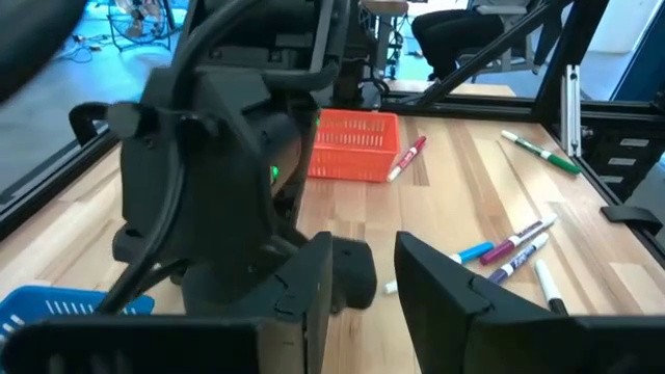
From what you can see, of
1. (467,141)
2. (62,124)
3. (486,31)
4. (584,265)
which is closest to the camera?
(584,265)

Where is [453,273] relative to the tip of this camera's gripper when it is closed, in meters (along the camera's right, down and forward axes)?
(0.017, 0.000, -0.034)

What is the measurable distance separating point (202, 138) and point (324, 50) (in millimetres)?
74

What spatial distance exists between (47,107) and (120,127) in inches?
136.76

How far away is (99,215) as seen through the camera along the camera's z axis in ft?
1.339

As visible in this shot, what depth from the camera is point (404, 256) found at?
94mm

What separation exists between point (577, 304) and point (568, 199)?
177 mm

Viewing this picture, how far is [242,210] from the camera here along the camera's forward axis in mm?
126

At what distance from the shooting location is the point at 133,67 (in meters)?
3.442

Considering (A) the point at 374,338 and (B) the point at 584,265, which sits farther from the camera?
(B) the point at 584,265

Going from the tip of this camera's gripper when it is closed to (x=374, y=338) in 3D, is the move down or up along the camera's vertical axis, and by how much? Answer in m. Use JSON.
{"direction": "down", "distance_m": 0.109}

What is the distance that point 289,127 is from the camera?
0.151m

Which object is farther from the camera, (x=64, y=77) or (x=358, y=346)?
(x=64, y=77)

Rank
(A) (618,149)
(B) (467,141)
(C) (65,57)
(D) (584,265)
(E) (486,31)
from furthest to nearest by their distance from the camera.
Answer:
(C) (65,57), (E) (486,31), (A) (618,149), (B) (467,141), (D) (584,265)

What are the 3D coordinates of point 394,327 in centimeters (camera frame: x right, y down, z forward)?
(5.3, 12.2, 29.9)

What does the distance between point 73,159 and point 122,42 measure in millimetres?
4358

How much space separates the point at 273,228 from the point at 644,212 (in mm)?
489

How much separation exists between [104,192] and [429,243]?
421 millimetres

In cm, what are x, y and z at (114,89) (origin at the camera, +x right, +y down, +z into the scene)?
(-197.4, -90.4, 299.3)

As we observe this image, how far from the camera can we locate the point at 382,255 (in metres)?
0.364

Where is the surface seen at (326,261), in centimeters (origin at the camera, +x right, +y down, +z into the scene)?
(-0.2, 1.8, 8.4)

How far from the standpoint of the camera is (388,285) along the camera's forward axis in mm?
327

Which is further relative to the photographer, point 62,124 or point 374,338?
point 62,124

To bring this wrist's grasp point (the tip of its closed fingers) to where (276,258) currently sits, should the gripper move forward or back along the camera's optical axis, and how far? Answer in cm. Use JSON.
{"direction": "forward", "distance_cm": 2.6}

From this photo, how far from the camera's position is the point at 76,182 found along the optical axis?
18.03 inches

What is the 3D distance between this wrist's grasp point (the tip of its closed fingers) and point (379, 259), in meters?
0.259

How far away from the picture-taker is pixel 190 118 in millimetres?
115
